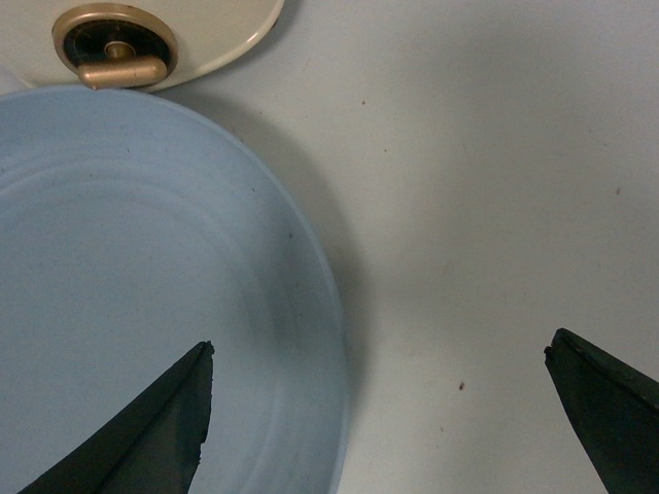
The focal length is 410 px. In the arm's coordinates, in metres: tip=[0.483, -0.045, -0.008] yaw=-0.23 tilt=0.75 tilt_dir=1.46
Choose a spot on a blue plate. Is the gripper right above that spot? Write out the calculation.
Blue plate: pixel (151, 241)
Where the gripper would land: (365, 344)
Gap right in the image ≈ -0.091 m
Gap up in the image ≈ 0.040 m
Image right, in the arm's axes = (cos(yaw), sin(yaw)) = (cos(-0.23), sin(-0.23)) = (0.974, -0.228)
Image up, in the arm's axes = (-sin(yaw), cos(yaw)) = (0.228, 0.974)
Move = gap right * image right + gap up * image up = -0.091 * (0.974, -0.228) + 0.040 * (0.228, 0.974) = (-0.080, 0.060) m
New position = tip + move = (0.483, -0.045) + (-0.080, 0.060) = (0.403, 0.015) m
Length of the move = sqrt((-0.080)^2 + 0.060^2) = 0.100 m
Lined up (within 0.02 m)? 0.100 >= 0.02, so no
